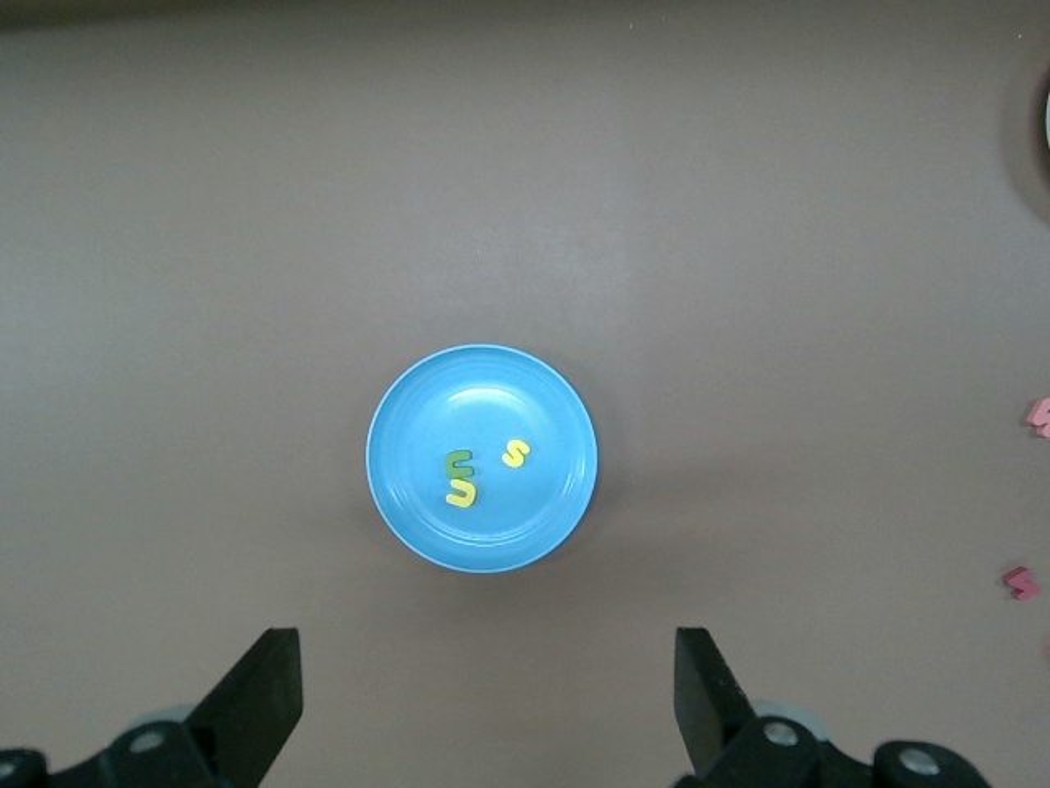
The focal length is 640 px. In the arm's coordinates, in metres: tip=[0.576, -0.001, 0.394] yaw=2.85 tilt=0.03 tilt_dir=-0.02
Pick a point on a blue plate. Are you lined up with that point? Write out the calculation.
Blue plate: at (493, 394)
Spot straight below the gripper: (533, 428)
Offset right in the picture ≈ -0.036 m
Offset up in the picture ≈ 0.030 m
Picture right, in the arm's axes = (cos(yaw), sin(yaw)) = (cos(2.85), sin(2.85)) = (-0.958, 0.287)
Picture up, in the arm's axes = (-sin(yaw), cos(yaw)) = (-0.287, -0.958)
Move = offset right × picture right + offset up × picture up = -0.036 × (-0.958, 0.287) + 0.030 × (-0.287, -0.958) = (0.026, -0.039) m
Goal = tip + move = (0.576, -0.001) + (0.026, -0.039) = (0.602, -0.040) m
Distance to move = √(0.026² + (-0.039)²) = 0.047 m
Lined up (within 0.02 m)? 0.047 ≥ 0.02, so no
